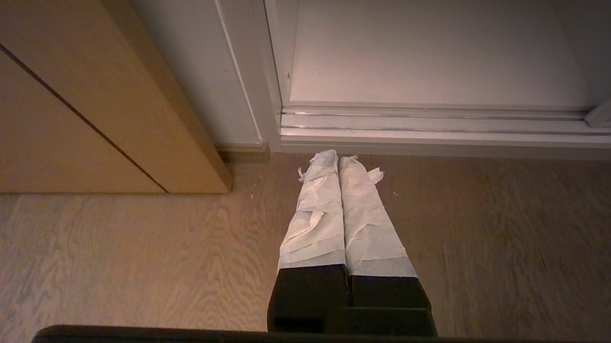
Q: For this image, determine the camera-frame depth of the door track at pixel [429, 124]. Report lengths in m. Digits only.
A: 0.756
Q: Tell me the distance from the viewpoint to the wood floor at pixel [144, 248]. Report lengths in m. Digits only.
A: 0.722
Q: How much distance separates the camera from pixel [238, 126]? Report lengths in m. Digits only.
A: 0.696
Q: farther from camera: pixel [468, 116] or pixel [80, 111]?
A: pixel [468, 116]
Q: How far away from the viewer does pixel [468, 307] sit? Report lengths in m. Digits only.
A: 0.641
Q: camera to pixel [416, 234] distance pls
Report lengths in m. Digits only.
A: 0.711
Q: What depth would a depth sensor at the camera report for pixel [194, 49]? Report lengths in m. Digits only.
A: 0.497
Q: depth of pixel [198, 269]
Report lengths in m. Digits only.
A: 0.694
